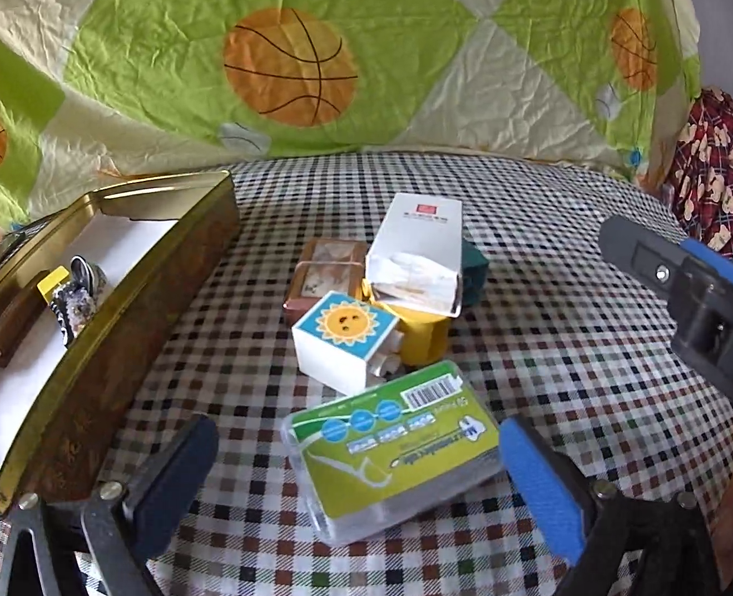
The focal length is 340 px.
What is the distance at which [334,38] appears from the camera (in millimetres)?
305

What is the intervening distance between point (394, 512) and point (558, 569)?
0.257 feet

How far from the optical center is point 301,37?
29.8 cm

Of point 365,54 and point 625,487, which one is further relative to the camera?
point 365,54

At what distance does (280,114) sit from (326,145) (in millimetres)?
76

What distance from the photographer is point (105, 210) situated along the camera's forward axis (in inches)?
11.06

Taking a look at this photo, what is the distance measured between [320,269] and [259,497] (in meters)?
0.13

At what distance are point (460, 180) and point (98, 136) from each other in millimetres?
482

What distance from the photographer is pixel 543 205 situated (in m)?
0.34

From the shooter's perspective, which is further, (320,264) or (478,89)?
(478,89)

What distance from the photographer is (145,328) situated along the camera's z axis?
157 millimetres

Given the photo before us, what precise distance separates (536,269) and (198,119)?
408 mm

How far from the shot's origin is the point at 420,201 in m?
0.19

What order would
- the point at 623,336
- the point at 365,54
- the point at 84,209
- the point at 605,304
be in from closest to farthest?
the point at 623,336, the point at 605,304, the point at 84,209, the point at 365,54

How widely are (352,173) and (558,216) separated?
0.23 metres

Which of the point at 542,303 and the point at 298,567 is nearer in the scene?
the point at 298,567

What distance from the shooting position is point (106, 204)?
0.911 feet

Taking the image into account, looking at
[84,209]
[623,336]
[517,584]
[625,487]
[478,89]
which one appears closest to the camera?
[517,584]

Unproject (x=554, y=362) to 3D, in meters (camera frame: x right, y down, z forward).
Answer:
(0.108, 0.035, 0.171)

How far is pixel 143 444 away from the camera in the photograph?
0.413 ft

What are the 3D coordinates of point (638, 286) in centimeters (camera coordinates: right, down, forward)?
(24.5, -1.5, 23.4)

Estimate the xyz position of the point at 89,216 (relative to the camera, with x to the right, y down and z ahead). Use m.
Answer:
(-0.298, -0.095, 0.271)

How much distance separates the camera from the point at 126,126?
0.32 metres
